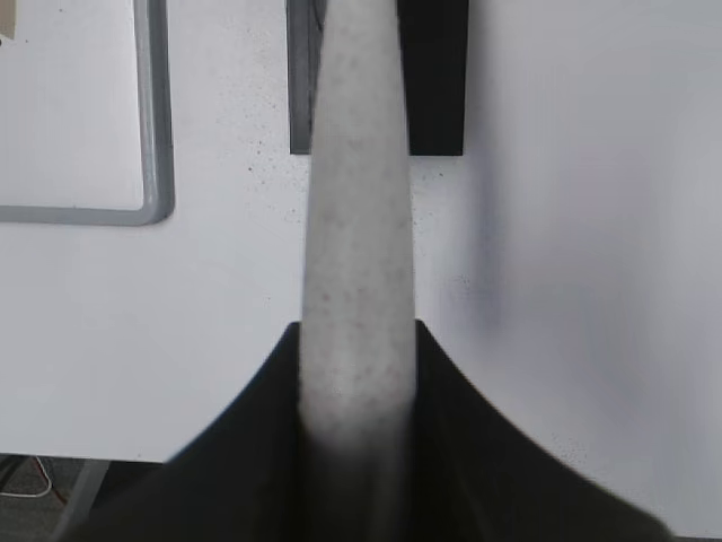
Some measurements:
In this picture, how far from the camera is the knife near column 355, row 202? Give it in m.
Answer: 0.08m.
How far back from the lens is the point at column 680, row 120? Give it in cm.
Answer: 24cm.
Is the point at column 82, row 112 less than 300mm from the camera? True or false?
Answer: True.
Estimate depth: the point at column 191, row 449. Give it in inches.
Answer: 3in.
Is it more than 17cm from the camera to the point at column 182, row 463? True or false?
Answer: False.
